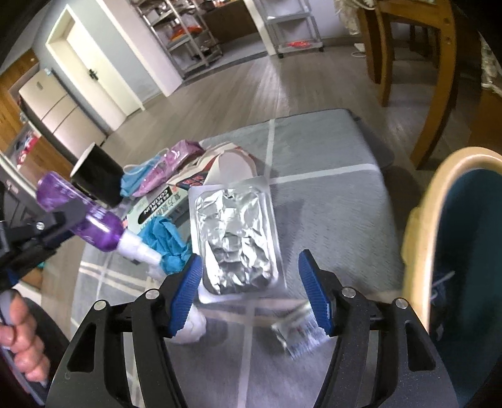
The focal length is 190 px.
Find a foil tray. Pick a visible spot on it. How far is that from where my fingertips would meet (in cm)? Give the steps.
Where the fingertips would meet: pixel (253, 261), depth ≈ 12.9 cm
Foil tray: pixel (232, 220), depth ≈ 14.7 cm
Ahead = object depth - fingertip depth = 14.7 - 12.9 = 1.8 cm
Right of the fingertips ≈ -1.6 cm
Down from the fingertips ≈ -2.7 cm
Distance = sqrt(ahead^2 + right^2 + down^2) = sqrt(1.8^2 + (-1.6)^2 + (-2.7)^2) = 3.6 cm
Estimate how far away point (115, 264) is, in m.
0.23
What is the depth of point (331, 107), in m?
0.58
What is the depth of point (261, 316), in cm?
13.1
